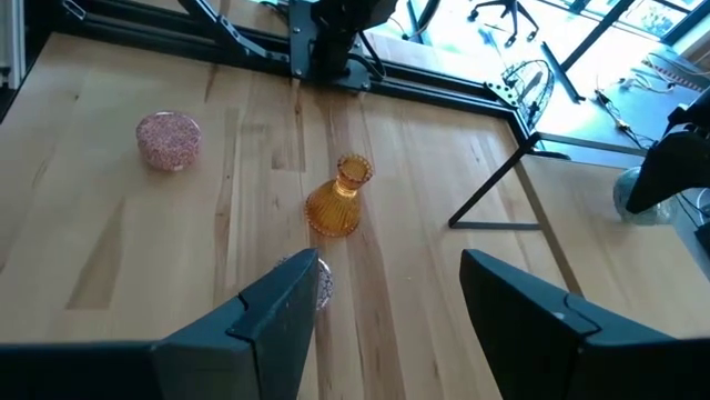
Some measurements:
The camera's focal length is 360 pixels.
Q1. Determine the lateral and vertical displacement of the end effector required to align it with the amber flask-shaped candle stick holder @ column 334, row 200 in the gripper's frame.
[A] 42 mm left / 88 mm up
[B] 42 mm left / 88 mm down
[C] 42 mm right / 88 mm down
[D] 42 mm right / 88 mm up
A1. B

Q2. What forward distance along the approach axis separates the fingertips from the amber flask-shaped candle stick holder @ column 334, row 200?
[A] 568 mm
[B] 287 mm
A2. B

